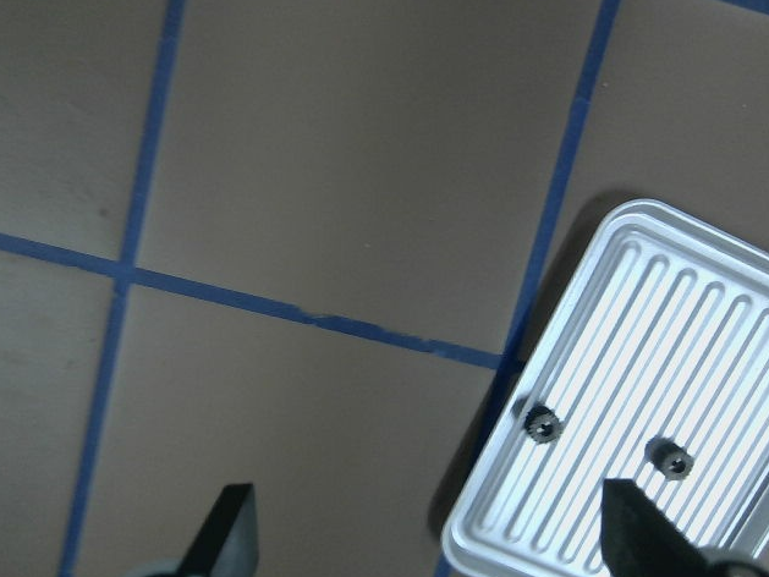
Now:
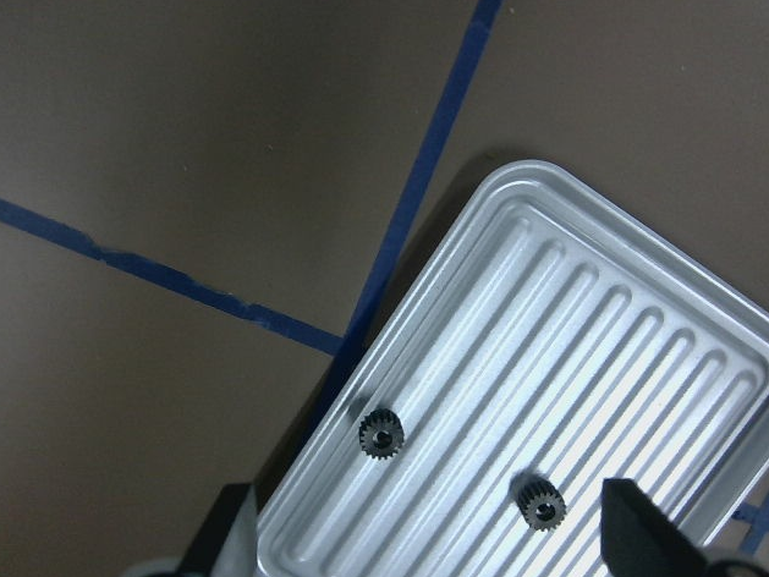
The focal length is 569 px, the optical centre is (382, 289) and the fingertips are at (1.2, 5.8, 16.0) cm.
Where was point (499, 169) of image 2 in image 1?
[612, 210]
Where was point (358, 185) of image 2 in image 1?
[500, 236]
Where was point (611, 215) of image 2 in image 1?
[704, 231]
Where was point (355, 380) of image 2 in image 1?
[518, 387]
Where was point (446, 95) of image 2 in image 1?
[561, 158]
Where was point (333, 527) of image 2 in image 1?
[511, 501]
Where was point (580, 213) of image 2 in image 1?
[677, 232]
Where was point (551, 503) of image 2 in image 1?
[680, 459]
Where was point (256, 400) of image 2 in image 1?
[439, 413]
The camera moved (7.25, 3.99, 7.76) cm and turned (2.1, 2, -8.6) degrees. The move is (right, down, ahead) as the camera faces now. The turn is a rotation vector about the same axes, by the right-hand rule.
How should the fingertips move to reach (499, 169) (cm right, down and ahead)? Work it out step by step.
Same point in image 1: (612, 210)
Lens distortion: small
With the camera's turn undone = (612, 210) rotated by (-2.1, -2, 8.6) degrees = (596, 265)
Shift in x = 596 − 499 = 97 px
Pixels from centre = 596 − 382 = 214 px
Depth = (focal length × move right − pixels from centre × move ahead) ÷ shift = (569 × 7.25 − 214 × 7.76) ÷ 97 = (4125.25 − 1660.64) ÷ 97 = 2464.61 ÷ 97 = 25.4 cm
Right of the camera = (x − centre x) × depth ÷ focal length = (499 − 382) × 25.4 ÷ 569 = 5.2 cm
Down from the camera = (y − centre y) × depth ÷ focal length = (169 − 289) × 25.4 ÷ 569 = -5.4 cm
From the fingertips = (right, down, depth) − fingertips = (5.2, -5.4, 25.4) − (1.2, 5.8, 16.0) = (4.0, -11.2, 9.4) cm
If I closed now, would that point be between the fingertips? no
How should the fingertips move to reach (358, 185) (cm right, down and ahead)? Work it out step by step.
Same point in image 1: (500, 236)
Lens distortion: small
With the camera's turn undone = (500, 236) rotated by (-2.1, -2, 8.6) degrees = (484, 274)
Shift in x = 484 − 358 = 126 px
Pixels from centre = 484 − 382 = 102 px
Depth = (focal length × move right − pixels from centre × move ahead) ÷ shift = (569 × 7.25 − 102 × 7.76) ÷ 126 = (4125.25 − 791.52) ÷ 126 = 3333.73 ÷ 126 = 26.5 cm
Right of the camera = (x − centre x) × depth ÷ focal length = (358 − 382) × 26.5 ÷ 569 = -1.1 cm
Down from the camera = (y − centre y) × depth ÷ focal length = (185 − 289) × 26.5 ÷ 569 = -4.8 cm
From the fingertips = (right, down, depth) − fingertips = (-1.1, -4.8, 26.5) − (1.2, 5.8, 16.0) = (-2.3, -10.6, 10.5) cm
If I closed now, would that point be between the fingertips? no
